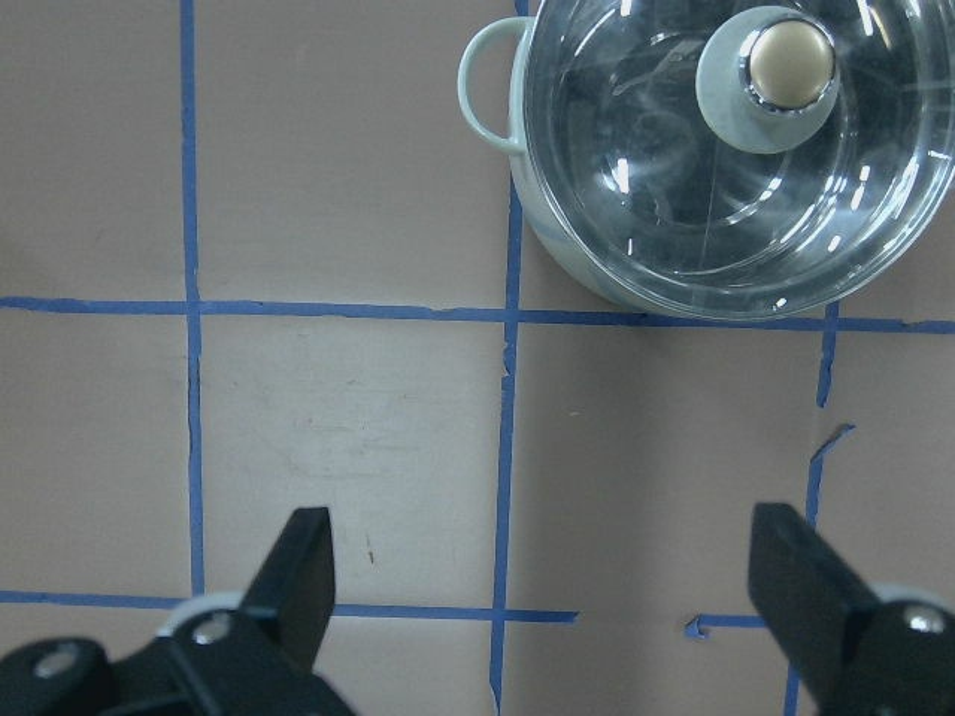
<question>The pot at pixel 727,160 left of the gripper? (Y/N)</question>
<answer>N</answer>
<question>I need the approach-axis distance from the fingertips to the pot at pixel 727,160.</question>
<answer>approx. 0.312 meters</answer>
